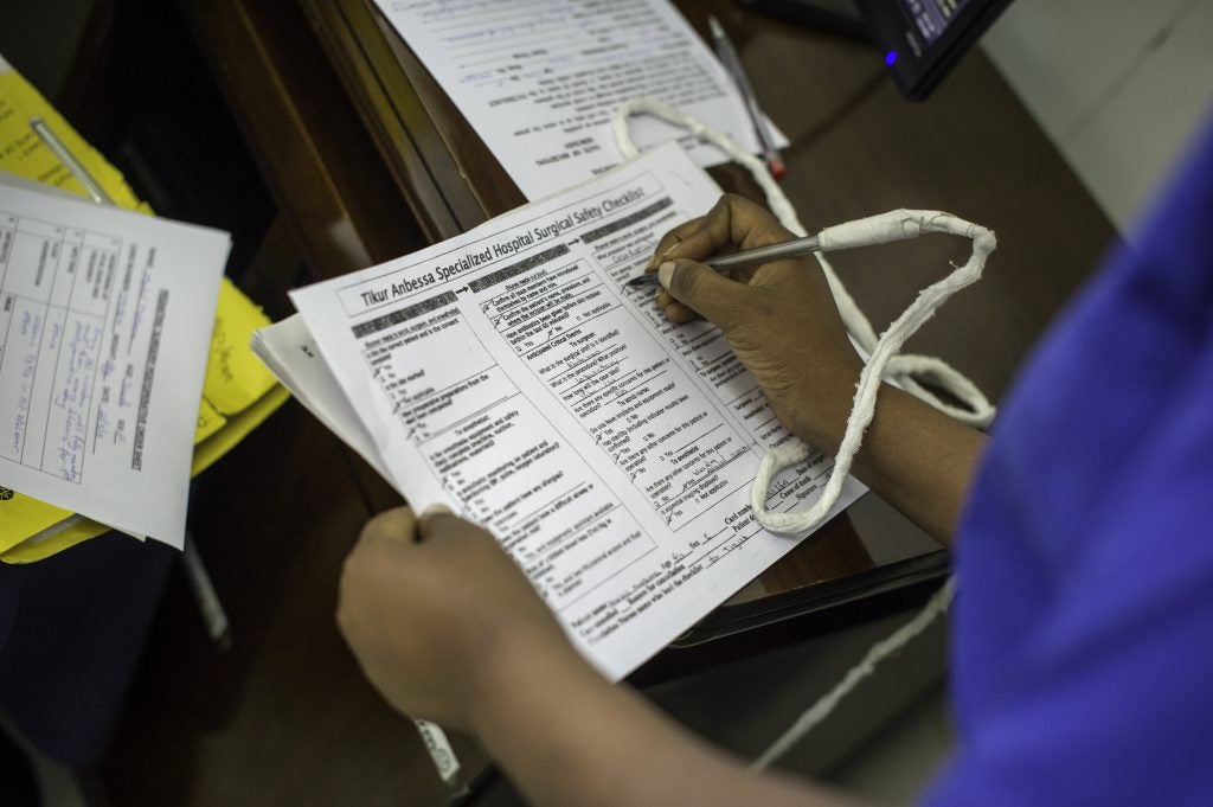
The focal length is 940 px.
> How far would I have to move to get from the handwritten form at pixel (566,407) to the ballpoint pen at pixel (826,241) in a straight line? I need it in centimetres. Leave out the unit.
15
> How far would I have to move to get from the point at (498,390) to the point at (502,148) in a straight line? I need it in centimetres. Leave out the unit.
17
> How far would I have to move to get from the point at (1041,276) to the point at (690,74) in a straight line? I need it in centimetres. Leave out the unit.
30
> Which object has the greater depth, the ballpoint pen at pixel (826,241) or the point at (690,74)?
point at (690,74)
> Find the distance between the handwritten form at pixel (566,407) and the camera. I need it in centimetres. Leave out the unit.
47
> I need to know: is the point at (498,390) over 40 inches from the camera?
Nope.
